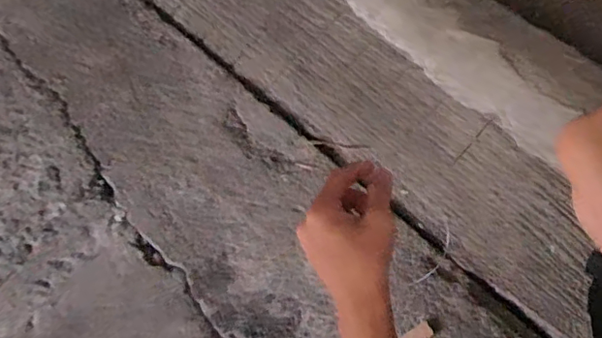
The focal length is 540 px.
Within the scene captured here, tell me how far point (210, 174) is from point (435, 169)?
390 millimetres

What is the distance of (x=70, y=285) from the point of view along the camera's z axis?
97.7cm

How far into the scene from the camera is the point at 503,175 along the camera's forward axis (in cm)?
82.8

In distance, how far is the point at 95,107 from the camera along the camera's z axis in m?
1.107

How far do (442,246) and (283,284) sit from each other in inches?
10.19

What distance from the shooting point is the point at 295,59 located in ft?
3.446

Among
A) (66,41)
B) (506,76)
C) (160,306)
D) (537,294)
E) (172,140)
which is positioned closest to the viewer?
(537,294)

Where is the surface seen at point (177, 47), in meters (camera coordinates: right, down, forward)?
(-0.222, -0.231, 1.134)

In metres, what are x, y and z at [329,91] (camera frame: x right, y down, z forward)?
(0.059, -0.139, 1.000)

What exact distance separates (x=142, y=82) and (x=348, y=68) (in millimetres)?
391

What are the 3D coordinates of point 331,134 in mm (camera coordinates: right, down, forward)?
(60, -60, 962)

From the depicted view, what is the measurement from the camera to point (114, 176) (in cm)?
103.9

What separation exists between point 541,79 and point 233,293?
1.977 feet

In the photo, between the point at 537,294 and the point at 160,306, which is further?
the point at 160,306

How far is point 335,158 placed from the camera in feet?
3.080

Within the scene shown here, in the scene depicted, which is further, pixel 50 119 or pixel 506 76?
pixel 50 119

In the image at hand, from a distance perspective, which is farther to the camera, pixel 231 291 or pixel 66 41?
pixel 66 41

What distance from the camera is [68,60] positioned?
3.828 feet

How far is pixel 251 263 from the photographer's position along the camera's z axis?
0.897 metres

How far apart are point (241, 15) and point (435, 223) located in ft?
1.914

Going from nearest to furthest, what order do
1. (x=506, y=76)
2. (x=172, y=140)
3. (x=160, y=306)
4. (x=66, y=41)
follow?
1. (x=506, y=76)
2. (x=160, y=306)
3. (x=172, y=140)
4. (x=66, y=41)

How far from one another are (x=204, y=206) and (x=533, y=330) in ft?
1.893

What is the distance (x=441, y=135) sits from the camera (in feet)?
2.912
